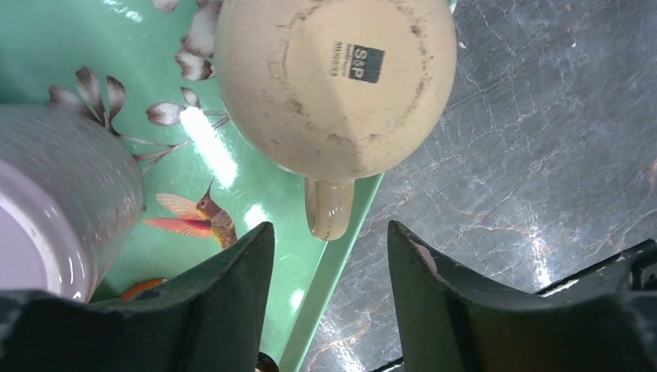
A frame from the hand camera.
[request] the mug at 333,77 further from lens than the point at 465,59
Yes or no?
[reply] No.
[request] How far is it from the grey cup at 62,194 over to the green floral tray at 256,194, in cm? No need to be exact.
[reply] 10
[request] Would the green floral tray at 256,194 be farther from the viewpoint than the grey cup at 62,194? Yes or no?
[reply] Yes.
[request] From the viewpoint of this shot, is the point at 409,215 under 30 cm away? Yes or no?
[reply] Yes.
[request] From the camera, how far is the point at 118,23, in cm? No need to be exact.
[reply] 17
